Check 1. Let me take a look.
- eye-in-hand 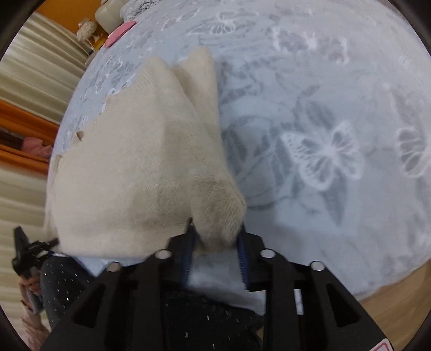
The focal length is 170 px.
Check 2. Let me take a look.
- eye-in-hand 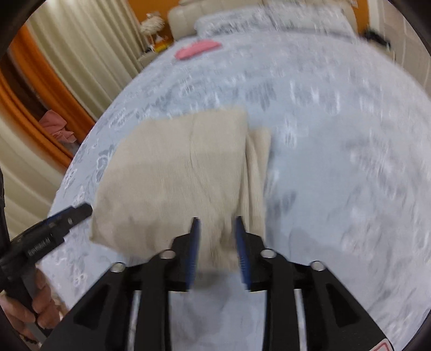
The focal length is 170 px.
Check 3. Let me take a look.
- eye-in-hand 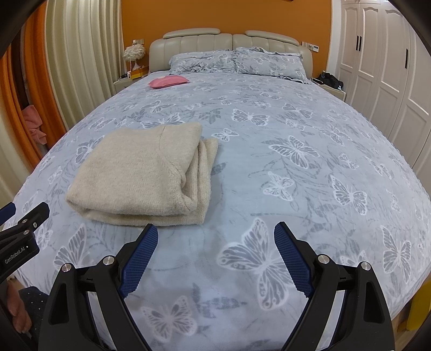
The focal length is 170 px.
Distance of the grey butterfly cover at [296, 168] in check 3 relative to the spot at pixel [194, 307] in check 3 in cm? 33
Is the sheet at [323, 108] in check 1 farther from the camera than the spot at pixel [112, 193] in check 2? no
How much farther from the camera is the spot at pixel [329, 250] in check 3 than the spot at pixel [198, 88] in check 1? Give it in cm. 5
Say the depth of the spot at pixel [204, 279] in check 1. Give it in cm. 13
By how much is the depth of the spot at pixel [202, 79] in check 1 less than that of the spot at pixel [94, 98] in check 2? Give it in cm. 85
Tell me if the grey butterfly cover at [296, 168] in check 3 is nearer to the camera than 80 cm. yes
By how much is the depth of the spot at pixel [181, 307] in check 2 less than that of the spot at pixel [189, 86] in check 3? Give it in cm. 67
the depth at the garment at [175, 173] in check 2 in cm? 21
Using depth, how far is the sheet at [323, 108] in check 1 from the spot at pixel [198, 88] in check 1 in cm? 12
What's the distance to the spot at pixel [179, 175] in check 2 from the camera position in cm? 20
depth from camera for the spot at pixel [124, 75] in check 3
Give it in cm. 161
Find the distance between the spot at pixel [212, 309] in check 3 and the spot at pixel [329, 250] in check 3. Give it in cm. 20
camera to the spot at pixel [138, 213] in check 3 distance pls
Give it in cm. 22
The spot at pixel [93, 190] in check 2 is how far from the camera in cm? 34
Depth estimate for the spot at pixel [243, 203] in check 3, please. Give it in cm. 28
